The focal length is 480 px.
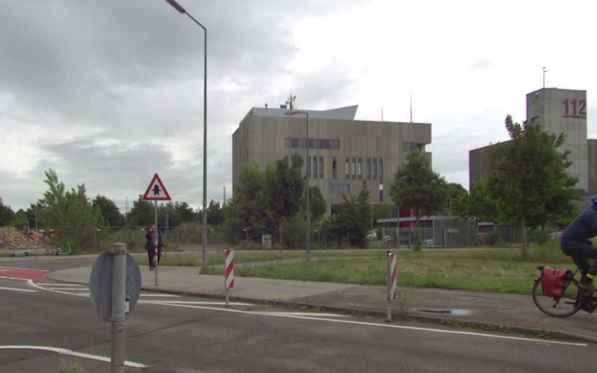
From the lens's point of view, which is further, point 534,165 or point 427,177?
point 427,177

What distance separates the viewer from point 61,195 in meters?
35.4

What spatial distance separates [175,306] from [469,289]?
740 centimetres

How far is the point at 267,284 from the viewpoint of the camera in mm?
14834

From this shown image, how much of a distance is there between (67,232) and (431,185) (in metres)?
26.9

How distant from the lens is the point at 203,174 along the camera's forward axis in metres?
16.5

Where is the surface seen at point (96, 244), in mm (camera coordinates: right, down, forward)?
(-15601, 4294, 35493)

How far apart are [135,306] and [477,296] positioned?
797 centimetres

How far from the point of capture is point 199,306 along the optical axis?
10.8 metres

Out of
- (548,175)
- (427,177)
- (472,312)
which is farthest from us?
(427,177)

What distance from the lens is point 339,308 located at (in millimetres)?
10069

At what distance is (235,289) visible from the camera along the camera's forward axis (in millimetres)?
13963

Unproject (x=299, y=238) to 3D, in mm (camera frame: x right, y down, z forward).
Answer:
(59, 4641, 44960)

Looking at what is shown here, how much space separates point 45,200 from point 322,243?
26.1 meters

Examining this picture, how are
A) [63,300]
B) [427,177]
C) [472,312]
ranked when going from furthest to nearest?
[427,177]
[63,300]
[472,312]

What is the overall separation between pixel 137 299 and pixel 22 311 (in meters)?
2.85

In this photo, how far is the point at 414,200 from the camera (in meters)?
35.1

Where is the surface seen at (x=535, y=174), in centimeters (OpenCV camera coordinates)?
(1108, -49, 2486)

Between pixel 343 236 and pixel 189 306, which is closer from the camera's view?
pixel 189 306

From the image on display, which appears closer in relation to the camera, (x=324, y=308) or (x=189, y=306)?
(x=324, y=308)

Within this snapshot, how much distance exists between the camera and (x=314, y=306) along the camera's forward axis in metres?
10.4

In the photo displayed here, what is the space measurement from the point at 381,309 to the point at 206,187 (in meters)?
8.56

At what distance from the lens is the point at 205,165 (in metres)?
16.5
